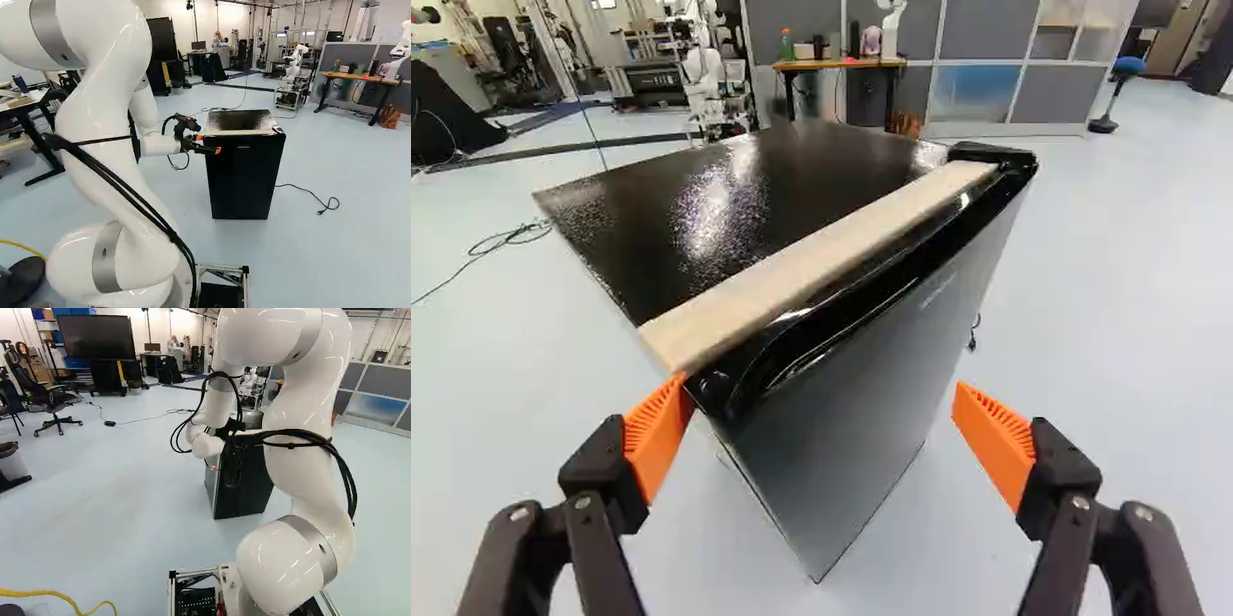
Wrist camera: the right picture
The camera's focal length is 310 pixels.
### Please give distance of the door located at <855, 399> from the beige strip located at <810, 264>.
About 5.4 in

### If you measured straight from the surface at <547, 535> to the surface at <1035, 57> with a ruler, what would you get?
About 168.9 in

### I'm checking: the surface at <667, 169> further than 30 in from the camera?
No

### which of the surface at <916, 90> and the beige strip located at <810, 264> does the camera see from farther away
The surface at <916, 90>

### The surface at <725, 215> and the surface at <1035, 57>: which one is nearer to the camera?
The surface at <725, 215>

### distance camera the door located at <855, 399>
About 11.6 in

### What is the distance between the camera and the surface at <734, 407>?
About 6.7 in

